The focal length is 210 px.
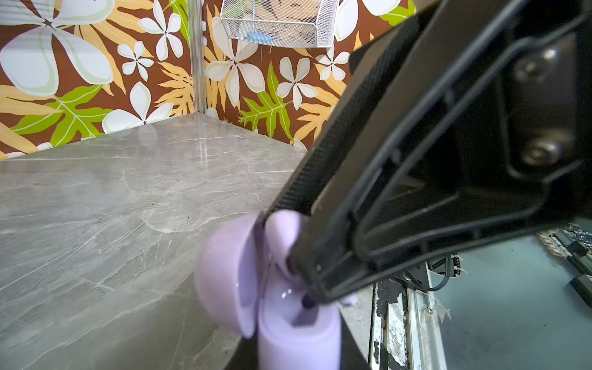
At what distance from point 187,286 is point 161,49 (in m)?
0.687

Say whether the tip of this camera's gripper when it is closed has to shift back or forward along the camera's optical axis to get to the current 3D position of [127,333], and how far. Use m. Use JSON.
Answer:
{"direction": "forward", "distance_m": 0.127}

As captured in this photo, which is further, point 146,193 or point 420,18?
point 146,193

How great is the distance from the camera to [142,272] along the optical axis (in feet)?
0.909

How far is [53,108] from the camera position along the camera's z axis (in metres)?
0.467

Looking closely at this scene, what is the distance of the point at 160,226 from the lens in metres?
0.340

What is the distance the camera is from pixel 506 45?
0.041 meters

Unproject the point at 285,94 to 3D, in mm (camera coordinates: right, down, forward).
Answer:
(-32, -277, 694)

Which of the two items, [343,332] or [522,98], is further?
[343,332]

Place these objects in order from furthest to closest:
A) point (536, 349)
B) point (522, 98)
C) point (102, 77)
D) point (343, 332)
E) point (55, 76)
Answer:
point (102, 77) → point (55, 76) → point (536, 349) → point (343, 332) → point (522, 98)

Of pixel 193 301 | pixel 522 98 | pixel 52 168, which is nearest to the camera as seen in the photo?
pixel 522 98

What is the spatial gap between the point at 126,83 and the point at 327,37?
56.6 cm

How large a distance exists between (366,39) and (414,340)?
606 millimetres

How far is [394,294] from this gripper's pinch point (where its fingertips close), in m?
0.292

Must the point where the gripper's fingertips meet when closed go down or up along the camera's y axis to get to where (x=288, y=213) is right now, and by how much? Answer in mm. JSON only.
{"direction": "up", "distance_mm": 43}

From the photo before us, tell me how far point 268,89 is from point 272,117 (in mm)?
86

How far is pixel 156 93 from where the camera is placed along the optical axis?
2.204 ft

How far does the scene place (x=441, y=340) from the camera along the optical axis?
10.82 inches

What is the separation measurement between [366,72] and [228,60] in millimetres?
803

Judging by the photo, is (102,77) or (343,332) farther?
(102,77)

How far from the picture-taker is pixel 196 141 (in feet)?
1.971

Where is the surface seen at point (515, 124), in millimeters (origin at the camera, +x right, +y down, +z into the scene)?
(56, -14, 53)

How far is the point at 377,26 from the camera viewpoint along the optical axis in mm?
521

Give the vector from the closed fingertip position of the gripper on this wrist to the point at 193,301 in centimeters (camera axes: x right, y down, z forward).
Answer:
(-12.7, 8.8, 16.4)

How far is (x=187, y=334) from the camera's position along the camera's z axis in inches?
9.11

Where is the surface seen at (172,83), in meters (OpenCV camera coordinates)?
(-0.419, -0.322, 0.714)

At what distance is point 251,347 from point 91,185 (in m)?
0.490
